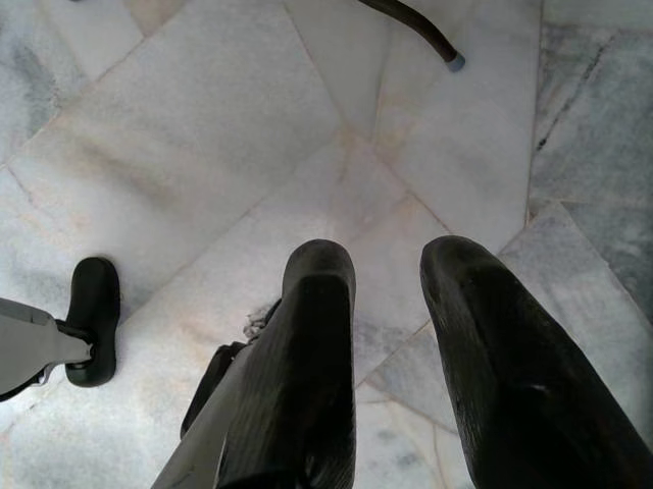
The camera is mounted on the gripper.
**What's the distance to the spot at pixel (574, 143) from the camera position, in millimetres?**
Estimated at 669 millimetres.

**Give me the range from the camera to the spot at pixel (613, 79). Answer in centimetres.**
Estimated at 67.5 centimetres.

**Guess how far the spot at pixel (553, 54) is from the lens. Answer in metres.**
Roughly 0.673 metres from the viewpoint.

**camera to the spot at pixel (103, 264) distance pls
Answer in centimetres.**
That's 62.3 centimetres.

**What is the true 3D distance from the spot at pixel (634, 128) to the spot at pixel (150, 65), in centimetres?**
I'd say 79.3 centimetres.

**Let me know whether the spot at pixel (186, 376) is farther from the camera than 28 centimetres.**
Yes.

